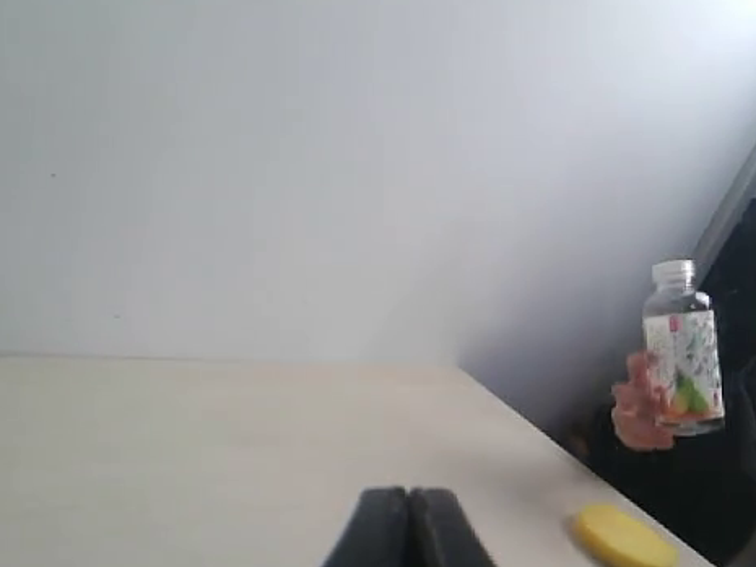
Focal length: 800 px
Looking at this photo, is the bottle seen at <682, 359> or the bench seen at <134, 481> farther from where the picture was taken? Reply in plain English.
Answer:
That's the bottle.
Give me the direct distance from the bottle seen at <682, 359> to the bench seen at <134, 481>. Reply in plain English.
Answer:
Around 49.0 cm.
